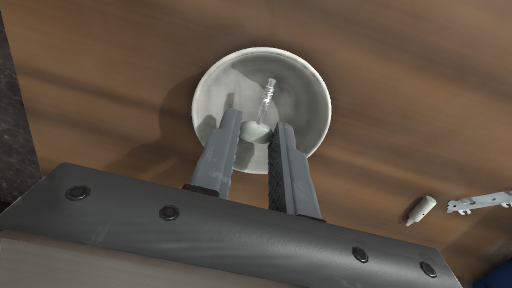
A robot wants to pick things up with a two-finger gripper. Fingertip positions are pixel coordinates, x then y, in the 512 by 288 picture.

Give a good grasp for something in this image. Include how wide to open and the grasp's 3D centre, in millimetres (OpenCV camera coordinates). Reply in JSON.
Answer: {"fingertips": [[401, 206], [430, 214]], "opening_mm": 30, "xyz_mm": [149, 62, 223]}

